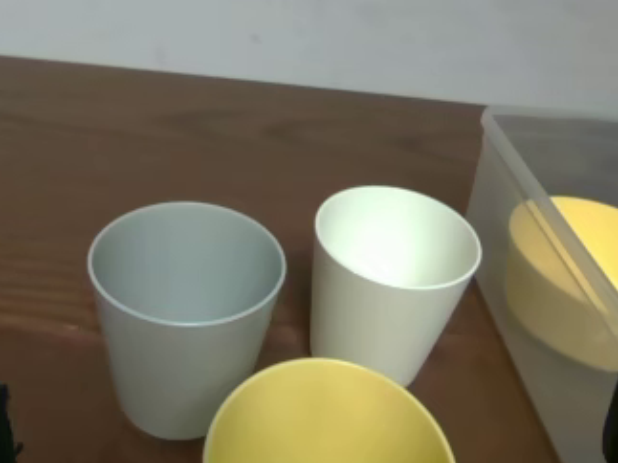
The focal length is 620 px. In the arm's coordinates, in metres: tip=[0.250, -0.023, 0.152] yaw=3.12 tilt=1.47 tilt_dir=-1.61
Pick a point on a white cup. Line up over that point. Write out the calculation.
White cup: pixel (397, 243)
Going straight down, the gripper lands: below the picture
Gap right in the picture ≈ 0.069 m
Gap up in the picture ≈ 0.196 m
Picture right, in the arm's axes = (cos(yaw), sin(yaw)) = (cos(3.12), sin(3.12)) = (-1.000, 0.022)
Picture up, in the arm's axes = (-sin(yaw), cos(yaw)) = (-0.022, -1.000)
Move = gap right × picture right + gap up × picture up = 0.069 × (-1.000, 0.022) + 0.196 × (-0.022, -1.000) = (-0.073, -0.194) m
New position = tip + move = (0.250, -0.023) + (-0.073, -0.194) = (0.177, -0.217) m
Length of the move = √((-0.073)² + (-0.194)²) = 0.207 m
Lined up before moving (within 0.02 m)? 0.207 ≥ 0.02, so no
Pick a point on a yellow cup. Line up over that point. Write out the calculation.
Yellow cup: pixel (328, 460)
Going straight down, the gripper lands: below the picture
Gap right in the picture ≈ 0.031 m
Gap up in the picture ≈ 0.078 m
Picture right, in the arm's axes = (cos(yaw), sin(yaw)) = (cos(3.12), sin(3.12)) = (-1.000, 0.022)
Picture up, in the arm's axes = (-sin(yaw), cos(yaw)) = (-0.022, -1.000)
Move = gap right × picture right + gap up × picture up = 0.031 × (-1.000, 0.022) + 0.078 × (-0.022, -1.000) = (-0.033, -0.077) m
New position = tip + move = (0.250, -0.023) + (-0.033, -0.077) = (0.217, -0.100) m
Length of the move = √((-0.033)² + (-0.077)²) = 0.084 m
Lined up before moving (within 0.02 m)? 0.084 ≥ 0.02, so no
